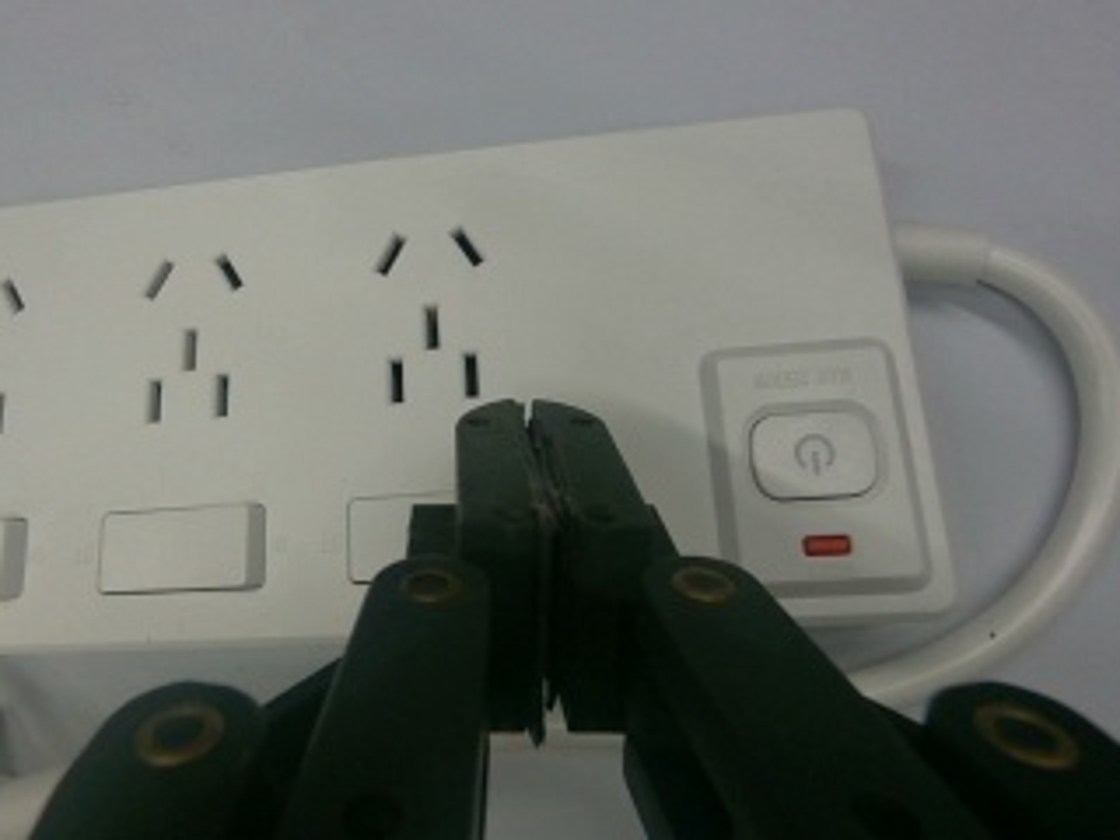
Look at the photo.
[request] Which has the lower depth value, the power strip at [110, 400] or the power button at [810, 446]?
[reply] The power button.
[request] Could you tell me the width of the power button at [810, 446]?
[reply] 1.8 centimeters.
